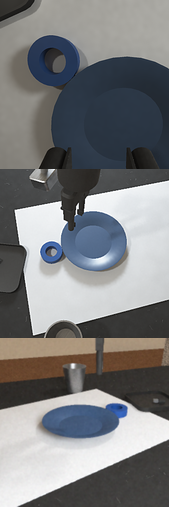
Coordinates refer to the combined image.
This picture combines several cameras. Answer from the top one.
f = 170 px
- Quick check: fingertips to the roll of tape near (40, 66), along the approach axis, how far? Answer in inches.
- 4.6 inches
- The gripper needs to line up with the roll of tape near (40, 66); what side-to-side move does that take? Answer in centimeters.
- 7.0 centimeters to the left
